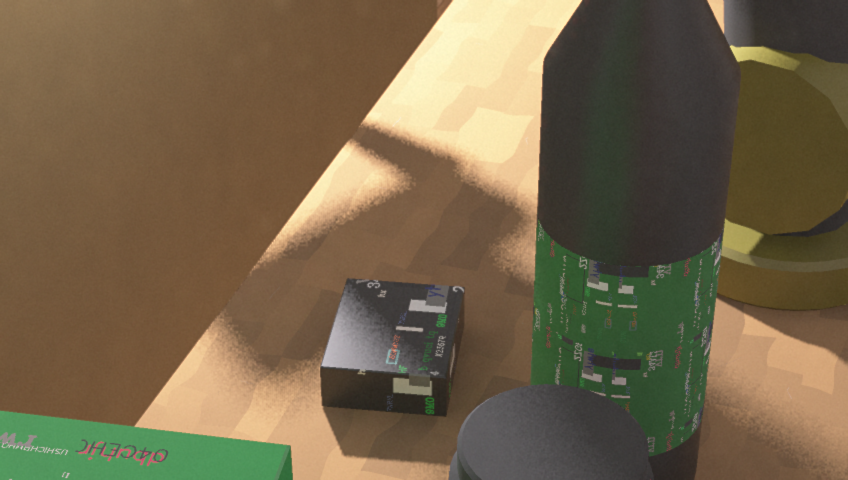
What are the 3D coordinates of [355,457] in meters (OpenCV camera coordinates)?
(-0.036, 0.114, 0.880)

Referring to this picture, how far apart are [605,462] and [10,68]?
0.681m

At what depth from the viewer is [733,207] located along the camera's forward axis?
38.19 inches

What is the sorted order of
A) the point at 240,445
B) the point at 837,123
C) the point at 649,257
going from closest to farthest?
the point at 240,445, the point at 649,257, the point at 837,123

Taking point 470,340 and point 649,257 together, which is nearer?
point 649,257

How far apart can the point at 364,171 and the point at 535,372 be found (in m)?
0.320

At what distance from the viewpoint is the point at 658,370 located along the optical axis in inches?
31.07

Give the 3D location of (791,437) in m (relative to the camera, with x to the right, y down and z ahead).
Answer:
(0.196, 0.105, 0.891)

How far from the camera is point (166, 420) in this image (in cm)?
90.5

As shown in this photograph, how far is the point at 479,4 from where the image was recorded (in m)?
1.319

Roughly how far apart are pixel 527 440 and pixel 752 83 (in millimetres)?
306

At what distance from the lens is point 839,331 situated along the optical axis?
3.171ft

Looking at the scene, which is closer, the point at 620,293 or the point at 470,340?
the point at 620,293

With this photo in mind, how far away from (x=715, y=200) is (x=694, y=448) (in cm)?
15.3

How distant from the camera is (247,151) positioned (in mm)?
1672

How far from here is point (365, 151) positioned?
1.135 meters

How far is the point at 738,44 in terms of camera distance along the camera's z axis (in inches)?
37.10

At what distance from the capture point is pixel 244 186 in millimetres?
1681

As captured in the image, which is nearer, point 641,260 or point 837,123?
point 641,260

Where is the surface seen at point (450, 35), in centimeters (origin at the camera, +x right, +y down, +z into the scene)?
(2.0, -15.6, 127.5)

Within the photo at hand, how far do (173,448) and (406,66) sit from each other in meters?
0.807

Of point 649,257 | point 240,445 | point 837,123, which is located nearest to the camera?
point 240,445

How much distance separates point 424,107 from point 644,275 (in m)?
0.453
